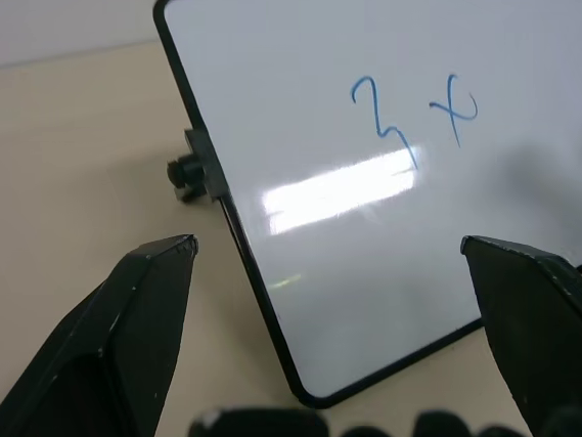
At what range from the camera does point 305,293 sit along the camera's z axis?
0.575 ft

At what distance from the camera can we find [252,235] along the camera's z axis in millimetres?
174

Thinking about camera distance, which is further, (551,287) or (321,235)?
(321,235)

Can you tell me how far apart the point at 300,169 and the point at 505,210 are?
0.365 ft

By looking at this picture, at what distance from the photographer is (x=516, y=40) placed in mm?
233

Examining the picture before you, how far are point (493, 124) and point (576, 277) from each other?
169 millimetres

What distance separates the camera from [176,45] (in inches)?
7.14

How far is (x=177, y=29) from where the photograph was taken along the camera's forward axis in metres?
0.183

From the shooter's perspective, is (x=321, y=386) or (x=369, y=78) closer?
(x=321, y=386)

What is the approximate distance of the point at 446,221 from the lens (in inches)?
7.79

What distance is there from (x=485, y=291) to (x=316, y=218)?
0.097m

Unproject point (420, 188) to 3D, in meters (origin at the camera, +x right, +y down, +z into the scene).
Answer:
(0.064, -0.015, 0.198)

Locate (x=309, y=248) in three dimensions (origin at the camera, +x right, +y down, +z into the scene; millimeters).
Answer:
(8, 13, 179)

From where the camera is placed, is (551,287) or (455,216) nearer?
(551,287)

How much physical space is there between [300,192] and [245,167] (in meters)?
0.027

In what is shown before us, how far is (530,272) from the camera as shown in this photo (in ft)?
0.250

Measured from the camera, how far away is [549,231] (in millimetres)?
211

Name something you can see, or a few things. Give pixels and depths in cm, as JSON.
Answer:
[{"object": "drawings", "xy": [375, 110], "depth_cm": 20.0}]
